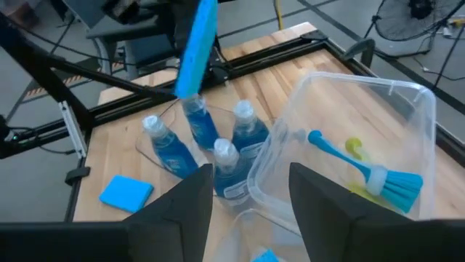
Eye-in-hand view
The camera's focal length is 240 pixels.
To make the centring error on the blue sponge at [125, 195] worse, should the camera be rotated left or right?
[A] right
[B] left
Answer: A
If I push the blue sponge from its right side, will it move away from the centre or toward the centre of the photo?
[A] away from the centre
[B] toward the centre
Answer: A
